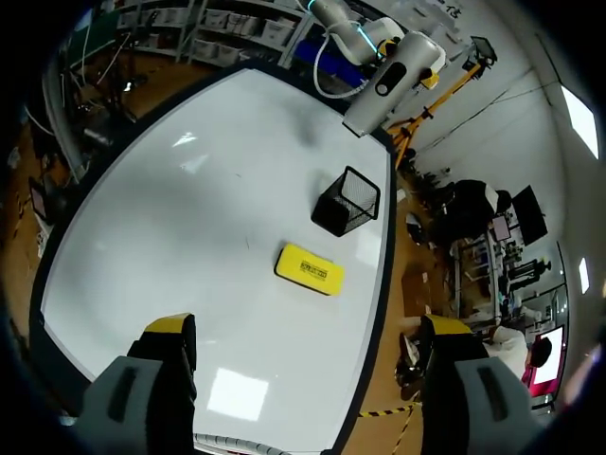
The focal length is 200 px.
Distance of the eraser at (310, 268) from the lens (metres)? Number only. 0.303
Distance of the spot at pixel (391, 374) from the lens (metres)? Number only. 1.172
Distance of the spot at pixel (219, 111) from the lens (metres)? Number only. 0.367
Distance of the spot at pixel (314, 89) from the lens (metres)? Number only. 0.591
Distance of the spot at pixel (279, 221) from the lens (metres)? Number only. 0.339
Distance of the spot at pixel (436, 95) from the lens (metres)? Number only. 1.460
